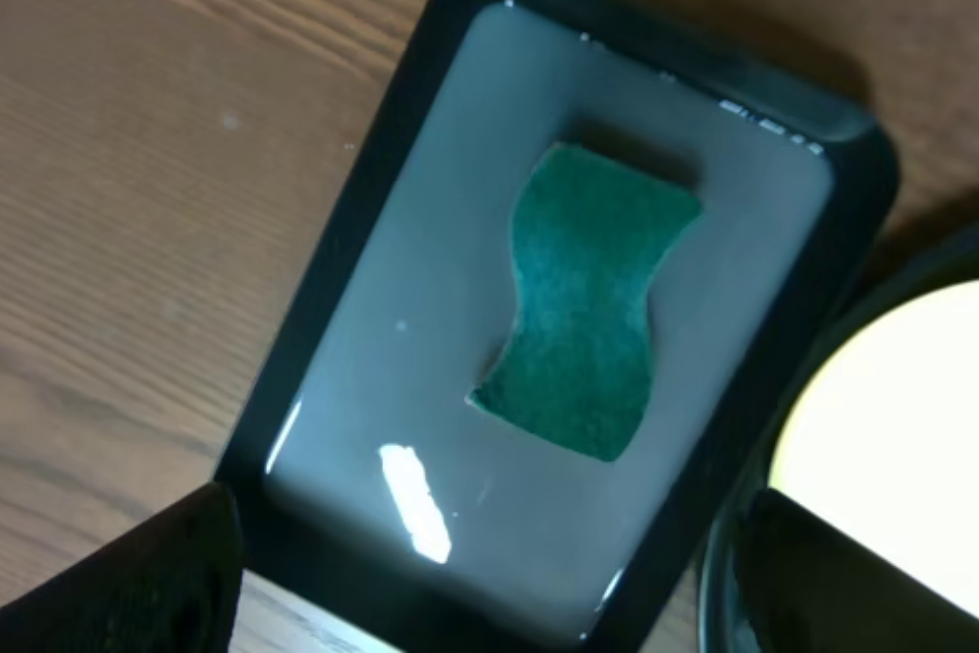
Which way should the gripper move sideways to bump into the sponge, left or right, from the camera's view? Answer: right
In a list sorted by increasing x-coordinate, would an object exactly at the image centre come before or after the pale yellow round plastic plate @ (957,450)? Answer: before
